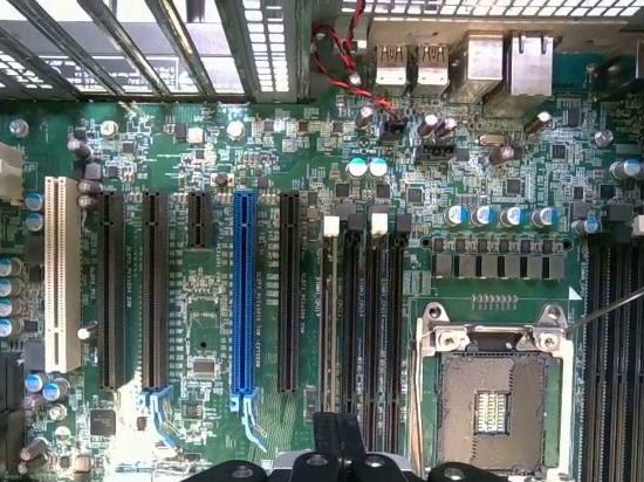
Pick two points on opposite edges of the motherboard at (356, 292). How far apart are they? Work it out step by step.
Real size: about 26.9 cm
Edge pixels: (3, 315), (589, 278)
Size in pixels = sqrt((589 - 3)^2 + (315 - 278)^2) = 587 px
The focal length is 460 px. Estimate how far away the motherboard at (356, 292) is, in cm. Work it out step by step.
Distance from the camera = focal length * real size / size in pixels = 460 * 26.9 / 587 = 21.1 cm
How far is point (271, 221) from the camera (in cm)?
21.3
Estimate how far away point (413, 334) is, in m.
0.214
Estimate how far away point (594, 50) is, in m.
0.195
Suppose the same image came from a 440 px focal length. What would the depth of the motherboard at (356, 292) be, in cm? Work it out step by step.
Distance from the camera = focal length * real size / size in pixels = 440 * 26.9 / 587 = 20.2 cm
